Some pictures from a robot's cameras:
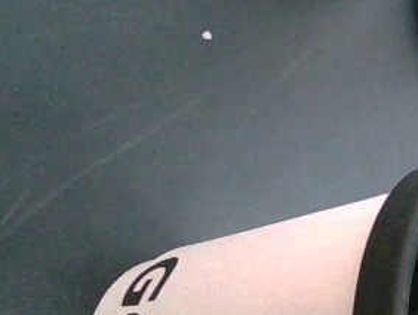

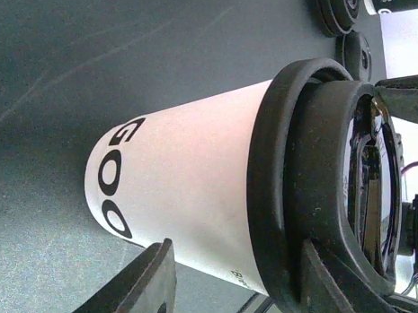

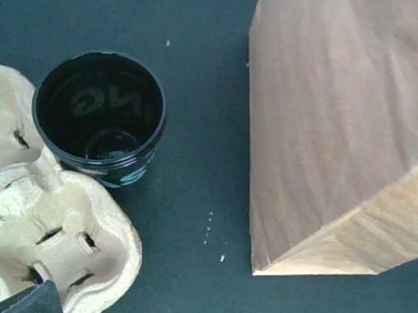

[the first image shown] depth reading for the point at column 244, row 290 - 4.9in
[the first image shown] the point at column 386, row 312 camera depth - 3.6in
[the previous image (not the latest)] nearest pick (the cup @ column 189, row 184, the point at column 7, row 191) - The cup @ column 189, row 184
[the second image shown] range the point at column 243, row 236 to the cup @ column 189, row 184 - 1.0in
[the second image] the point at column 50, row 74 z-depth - 6.2in
